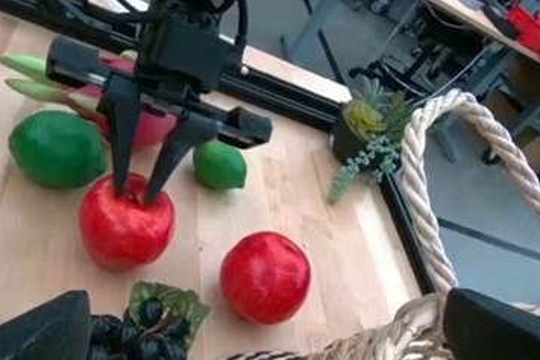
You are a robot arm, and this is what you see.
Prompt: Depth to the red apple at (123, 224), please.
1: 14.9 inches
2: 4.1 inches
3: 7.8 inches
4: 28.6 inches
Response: 1

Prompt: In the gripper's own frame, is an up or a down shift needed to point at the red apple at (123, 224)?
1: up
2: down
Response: 2

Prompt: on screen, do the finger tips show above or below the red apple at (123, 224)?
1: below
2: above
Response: 1

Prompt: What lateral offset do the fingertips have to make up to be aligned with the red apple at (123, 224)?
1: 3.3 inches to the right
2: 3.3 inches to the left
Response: 2

